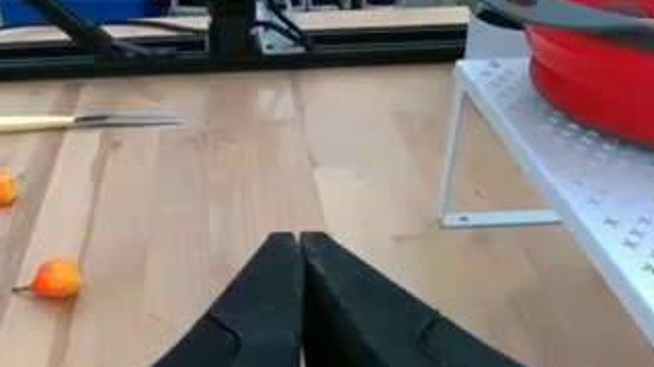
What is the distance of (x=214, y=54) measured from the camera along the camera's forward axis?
0.747m

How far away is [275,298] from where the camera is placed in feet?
0.261

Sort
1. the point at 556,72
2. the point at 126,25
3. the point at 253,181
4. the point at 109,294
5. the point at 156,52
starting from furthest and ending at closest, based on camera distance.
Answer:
1. the point at 126,25
2. the point at 156,52
3. the point at 253,181
4. the point at 109,294
5. the point at 556,72

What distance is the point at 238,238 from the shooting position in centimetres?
51.2

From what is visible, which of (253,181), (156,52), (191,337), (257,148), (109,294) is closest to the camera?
(191,337)

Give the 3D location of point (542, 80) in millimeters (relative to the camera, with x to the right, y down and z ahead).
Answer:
(124, -61, 408)

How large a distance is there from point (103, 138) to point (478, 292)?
0.370 m

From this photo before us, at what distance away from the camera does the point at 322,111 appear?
0.687 meters

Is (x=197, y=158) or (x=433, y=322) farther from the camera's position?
(x=197, y=158)

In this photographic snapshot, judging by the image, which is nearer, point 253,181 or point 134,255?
point 134,255

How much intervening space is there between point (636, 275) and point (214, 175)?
0.366 meters

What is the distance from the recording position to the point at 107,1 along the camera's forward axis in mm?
2107

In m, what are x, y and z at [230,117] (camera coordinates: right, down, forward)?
(-0.100, -0.067, 0.670)

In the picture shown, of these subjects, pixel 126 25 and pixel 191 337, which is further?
pixel 126 25

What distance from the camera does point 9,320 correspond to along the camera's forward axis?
42.4 cm

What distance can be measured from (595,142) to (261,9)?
512 millimetres

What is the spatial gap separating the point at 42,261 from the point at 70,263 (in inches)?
1.85

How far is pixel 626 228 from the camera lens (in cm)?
32.5

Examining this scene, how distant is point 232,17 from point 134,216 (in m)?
0.306

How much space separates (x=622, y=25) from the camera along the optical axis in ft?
1.042

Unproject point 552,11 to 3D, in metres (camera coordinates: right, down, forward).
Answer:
(0.106, -0.083, 0.331)

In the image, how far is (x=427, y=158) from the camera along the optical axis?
2.043 feet

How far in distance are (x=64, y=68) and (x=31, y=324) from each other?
384mm
